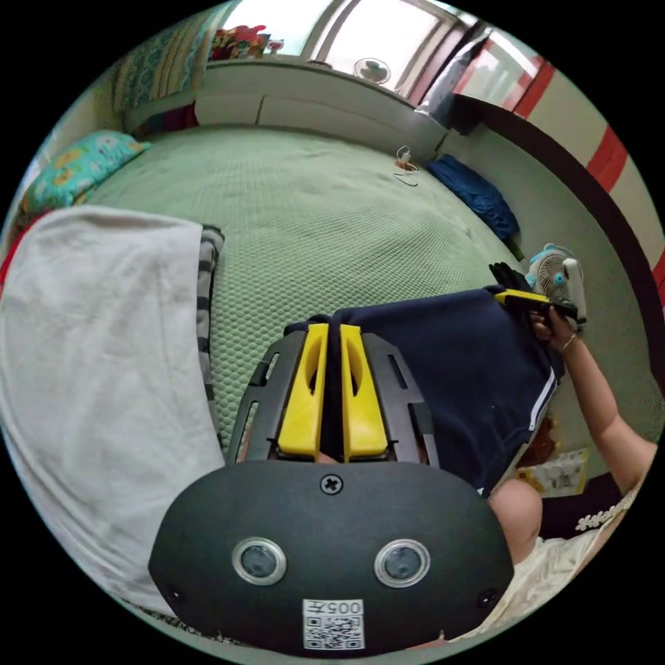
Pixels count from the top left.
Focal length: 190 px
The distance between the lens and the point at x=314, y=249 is 25 cm.
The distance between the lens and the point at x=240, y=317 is 18 cm.
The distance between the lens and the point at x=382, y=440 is 7 cm.
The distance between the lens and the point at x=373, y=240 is 31 cm.
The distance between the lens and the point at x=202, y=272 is 14 cm.
